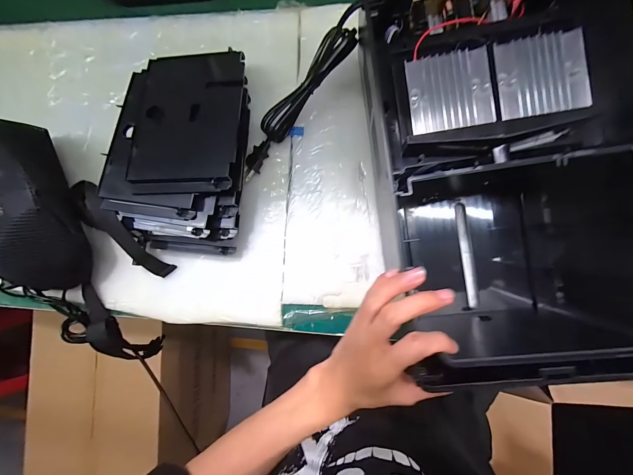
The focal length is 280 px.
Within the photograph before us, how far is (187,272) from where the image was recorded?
0.39 m

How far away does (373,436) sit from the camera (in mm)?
312

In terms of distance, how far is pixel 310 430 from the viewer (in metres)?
0.27

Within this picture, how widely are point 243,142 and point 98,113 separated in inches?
9.81

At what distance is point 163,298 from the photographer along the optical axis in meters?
0.39

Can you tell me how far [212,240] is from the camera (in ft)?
1.18

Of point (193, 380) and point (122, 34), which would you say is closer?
point (122, 34)

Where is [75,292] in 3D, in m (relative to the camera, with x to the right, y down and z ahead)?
(-0.329, 0.075, 0.386)

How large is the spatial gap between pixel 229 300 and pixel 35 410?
0.81 meters

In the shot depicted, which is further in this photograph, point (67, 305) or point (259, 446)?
point (67, 305)

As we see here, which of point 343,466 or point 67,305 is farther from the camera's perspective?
point 67,305

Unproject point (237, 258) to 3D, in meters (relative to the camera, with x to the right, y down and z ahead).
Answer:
(-0.106, 0.029, 0.378)

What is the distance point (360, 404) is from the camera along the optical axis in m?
0.26

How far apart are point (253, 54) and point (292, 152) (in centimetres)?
13.6

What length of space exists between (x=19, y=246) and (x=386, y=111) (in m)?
0.41

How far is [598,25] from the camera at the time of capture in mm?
229

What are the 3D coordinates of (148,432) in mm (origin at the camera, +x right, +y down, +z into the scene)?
(-536, 622, 902)

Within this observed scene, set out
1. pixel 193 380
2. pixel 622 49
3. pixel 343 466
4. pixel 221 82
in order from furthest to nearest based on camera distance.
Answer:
pixel 193 380 → pixel 221 82 → pixel 343 466 → pixel 622 49

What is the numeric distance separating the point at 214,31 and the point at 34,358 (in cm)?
91.5

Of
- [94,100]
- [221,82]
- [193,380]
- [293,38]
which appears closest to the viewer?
[221,82]

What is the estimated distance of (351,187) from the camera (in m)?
0.36

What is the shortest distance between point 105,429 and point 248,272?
32.65 inches

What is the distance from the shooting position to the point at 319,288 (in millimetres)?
366
